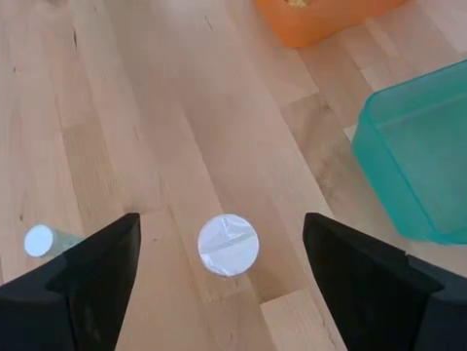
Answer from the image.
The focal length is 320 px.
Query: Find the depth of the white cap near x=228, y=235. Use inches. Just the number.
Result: 9.3
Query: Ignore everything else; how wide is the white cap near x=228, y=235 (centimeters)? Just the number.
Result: 4.4
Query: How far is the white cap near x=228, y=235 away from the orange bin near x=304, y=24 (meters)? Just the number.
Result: 0.233
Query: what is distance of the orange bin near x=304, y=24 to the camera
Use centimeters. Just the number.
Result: 32.2
